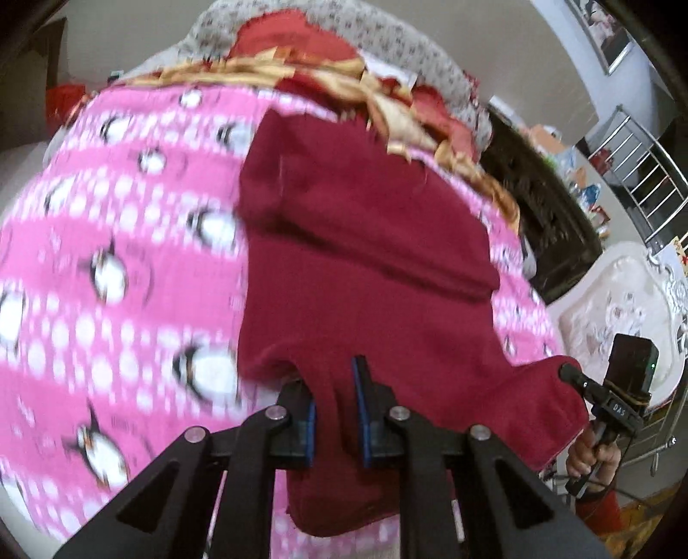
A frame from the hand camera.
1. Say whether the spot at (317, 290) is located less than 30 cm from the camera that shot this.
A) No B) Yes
B
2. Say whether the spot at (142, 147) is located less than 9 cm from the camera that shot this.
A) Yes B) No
B
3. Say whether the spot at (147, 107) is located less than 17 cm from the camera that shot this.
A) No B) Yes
A
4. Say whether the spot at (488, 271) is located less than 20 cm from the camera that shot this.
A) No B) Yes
A
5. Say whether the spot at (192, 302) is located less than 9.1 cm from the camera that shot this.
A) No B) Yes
A
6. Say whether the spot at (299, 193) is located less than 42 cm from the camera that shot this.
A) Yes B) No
A
